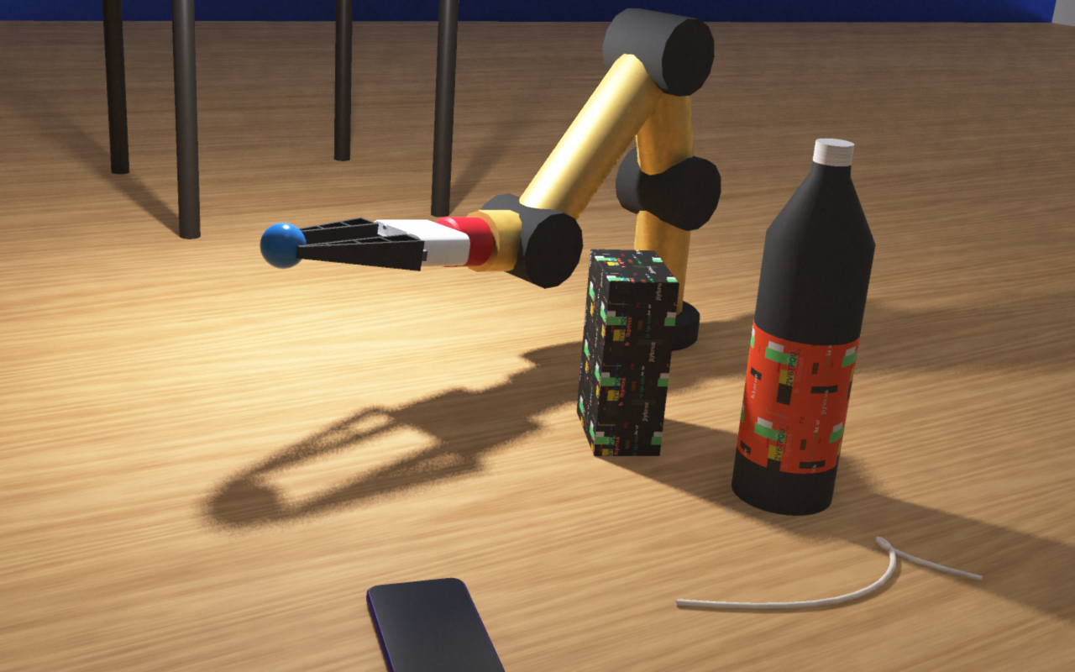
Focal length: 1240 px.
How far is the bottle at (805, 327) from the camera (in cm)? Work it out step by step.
Physical span ~ 31.6 cm
Opposite edges: (775, 512), (837, 139)
Span in pixels = sqrt((837 - 775)**2 + (512 - 139)**2) = 378 px
Depth = focal length * physical span / span in pixels = 1240 * 31.6 / 378 = 103.7 cm
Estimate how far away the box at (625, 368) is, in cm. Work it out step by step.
Physical span ~ 18.9 cm
Opposite edges: (618, 455), (636, 251)
Span in pixels = sqrt((636 - 618)**2 + (455 - 251)**2) = 205 px
Depth = focal length * physical span / span in pixels = 1240 * 18.9 / 205 = 114.3 cm
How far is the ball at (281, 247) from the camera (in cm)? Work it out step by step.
Physical span ~ 3.8 cm
Opposite edges: (276, 267), (288, 224)
Span in pixels = sqrt((288 - 276)**2 + (267 - 224)**2) = 45 px
Depth = focal length * physical span / span in pixels = 1240 * 3.8 / 45 = 104.7 cm
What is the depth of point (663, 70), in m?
1.256
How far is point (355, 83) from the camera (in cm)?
291.9
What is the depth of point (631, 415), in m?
1.124
